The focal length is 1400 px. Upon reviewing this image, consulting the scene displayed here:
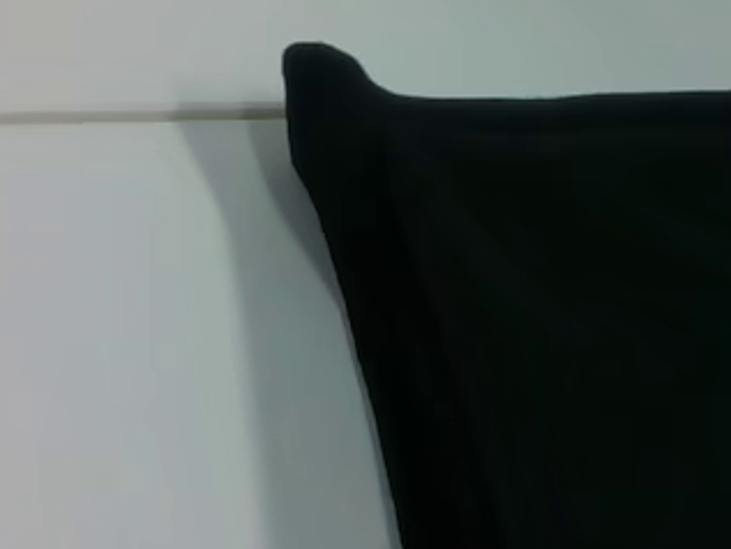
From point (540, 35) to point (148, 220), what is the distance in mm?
134

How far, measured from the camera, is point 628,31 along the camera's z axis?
0.391 meters

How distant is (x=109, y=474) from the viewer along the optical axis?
9.99 inches

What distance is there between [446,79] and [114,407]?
13.6cm

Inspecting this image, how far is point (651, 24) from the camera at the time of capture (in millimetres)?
396

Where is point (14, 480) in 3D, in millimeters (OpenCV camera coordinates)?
(-61, 36, 248)

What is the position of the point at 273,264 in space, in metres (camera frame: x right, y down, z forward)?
(-0.020, -0.002, 0.299)

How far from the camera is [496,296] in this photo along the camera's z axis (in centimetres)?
29.2

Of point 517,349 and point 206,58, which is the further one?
point 206,58

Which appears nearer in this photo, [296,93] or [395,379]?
[395,379]

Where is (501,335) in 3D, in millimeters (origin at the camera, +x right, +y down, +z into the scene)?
(28, 12, 285)

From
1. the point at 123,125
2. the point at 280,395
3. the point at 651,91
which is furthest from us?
the point at 651,91

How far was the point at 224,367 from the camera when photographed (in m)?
0.277

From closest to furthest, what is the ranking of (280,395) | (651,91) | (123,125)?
1. (280,395)
2. (123,125)
3. (651,91)

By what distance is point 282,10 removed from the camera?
0.362 meters

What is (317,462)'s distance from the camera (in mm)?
265

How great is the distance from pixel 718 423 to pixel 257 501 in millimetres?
100

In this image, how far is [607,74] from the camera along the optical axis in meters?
0.374

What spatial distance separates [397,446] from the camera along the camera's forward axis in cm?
27.0

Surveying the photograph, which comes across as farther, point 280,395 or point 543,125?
point 543,125

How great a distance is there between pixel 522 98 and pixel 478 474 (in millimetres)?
125

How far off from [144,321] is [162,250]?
21 mm

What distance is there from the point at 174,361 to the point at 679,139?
14.7cm
